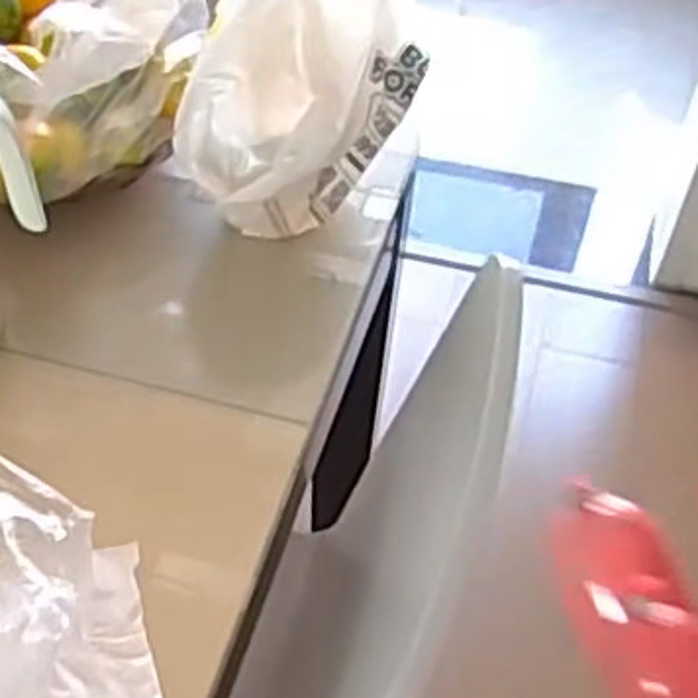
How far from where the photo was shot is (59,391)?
0.825 meters

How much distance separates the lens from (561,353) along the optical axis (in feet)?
6.482

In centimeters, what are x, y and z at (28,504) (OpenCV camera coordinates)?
(-15.9, 7.7, 53.9)

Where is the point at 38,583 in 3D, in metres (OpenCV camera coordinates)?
(-0.145, 0.110, 0.506)

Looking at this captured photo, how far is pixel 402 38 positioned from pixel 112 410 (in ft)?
1.216

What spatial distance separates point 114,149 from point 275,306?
0.614ft

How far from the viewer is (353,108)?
2.823ft

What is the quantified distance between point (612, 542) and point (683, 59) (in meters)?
2.746

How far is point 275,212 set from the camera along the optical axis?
2.963 feet

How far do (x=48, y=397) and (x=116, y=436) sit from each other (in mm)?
60

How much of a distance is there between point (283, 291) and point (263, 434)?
172 mm

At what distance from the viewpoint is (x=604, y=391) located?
201.6 centimetres

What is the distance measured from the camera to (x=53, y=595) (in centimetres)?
50.6

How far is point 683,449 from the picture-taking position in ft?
6.499

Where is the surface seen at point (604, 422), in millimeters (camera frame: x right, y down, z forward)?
(443, 132, 2018)

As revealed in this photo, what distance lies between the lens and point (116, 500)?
0.825 metres

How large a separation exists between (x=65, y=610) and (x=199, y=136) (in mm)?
426

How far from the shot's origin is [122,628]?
66.7cm
